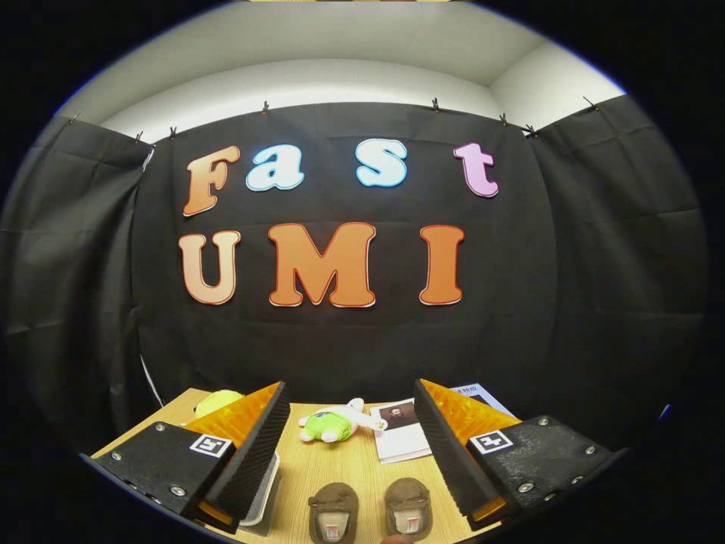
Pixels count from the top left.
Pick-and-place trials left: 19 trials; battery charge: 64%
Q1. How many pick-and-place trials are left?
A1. 19 trials

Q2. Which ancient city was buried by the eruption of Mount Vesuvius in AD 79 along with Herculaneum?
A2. Pompeii

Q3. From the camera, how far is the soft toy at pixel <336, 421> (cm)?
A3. 46.7

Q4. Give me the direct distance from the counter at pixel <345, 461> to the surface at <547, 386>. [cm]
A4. 90.9

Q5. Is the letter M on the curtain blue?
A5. No, the letter M is orange.

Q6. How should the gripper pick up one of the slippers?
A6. Close the jaws gently on its sides and lift it straight up so it doesn't tip.

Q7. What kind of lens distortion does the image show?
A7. Strong fisheye distortion with dark corners

